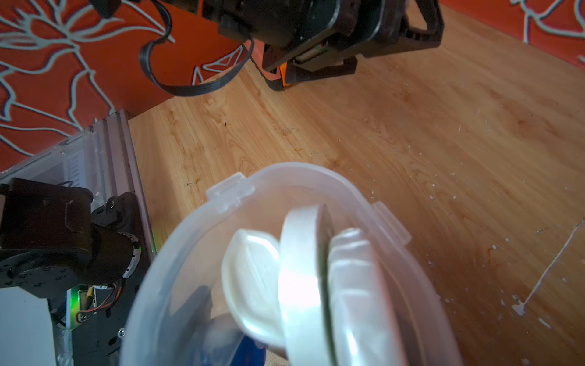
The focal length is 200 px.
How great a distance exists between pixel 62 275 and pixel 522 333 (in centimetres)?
44.5

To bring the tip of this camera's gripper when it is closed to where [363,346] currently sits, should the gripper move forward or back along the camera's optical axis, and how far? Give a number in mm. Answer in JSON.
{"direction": "back", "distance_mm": 50}

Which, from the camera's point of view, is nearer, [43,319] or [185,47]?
[43,319]

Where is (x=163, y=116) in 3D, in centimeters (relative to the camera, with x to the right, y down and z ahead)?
(-24.8, -11.7, 41.5)

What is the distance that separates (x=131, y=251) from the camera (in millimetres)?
275

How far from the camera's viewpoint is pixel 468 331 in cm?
21.1

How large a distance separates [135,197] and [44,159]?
251 millimetres

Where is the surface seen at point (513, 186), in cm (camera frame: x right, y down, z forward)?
(29.8, 1.0, 26.8)

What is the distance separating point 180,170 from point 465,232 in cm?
42.1

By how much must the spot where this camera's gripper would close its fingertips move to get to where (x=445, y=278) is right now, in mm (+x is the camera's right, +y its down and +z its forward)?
(182, 56, 138)

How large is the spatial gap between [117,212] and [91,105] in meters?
0.24

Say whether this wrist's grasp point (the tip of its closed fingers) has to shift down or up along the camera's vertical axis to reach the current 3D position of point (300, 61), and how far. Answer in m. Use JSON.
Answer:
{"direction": "up", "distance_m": 0.137}

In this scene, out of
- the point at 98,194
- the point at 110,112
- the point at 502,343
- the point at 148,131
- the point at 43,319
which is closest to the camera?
the point at 502,343

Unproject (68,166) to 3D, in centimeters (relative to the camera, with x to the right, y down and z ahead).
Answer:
(-41.2, -2.1, 38.7)

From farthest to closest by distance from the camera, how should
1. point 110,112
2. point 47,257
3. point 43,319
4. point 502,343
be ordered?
point 110,112
point 43,319
point 502,343
point 47,257

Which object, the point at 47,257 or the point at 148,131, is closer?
the point at 47,257

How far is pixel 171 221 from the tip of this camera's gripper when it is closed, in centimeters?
27.8

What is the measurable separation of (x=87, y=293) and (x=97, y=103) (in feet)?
1.10

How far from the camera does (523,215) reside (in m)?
0.25

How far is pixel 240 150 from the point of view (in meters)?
0.35

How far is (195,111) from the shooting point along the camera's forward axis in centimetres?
41.0

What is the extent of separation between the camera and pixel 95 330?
25.0 cm

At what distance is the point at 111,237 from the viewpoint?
0.828ft

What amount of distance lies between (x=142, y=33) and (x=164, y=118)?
0.14m

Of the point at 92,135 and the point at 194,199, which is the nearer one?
the point at 194,199

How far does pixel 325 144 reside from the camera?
0.34 meters

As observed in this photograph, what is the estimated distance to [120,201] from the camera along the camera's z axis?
32.6 cm
